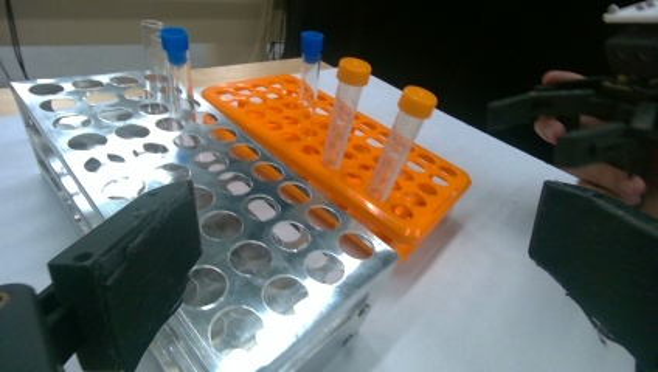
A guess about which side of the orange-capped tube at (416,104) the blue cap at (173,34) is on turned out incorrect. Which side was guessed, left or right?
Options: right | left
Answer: right
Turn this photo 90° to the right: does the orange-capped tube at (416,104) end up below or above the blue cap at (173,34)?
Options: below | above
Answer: below
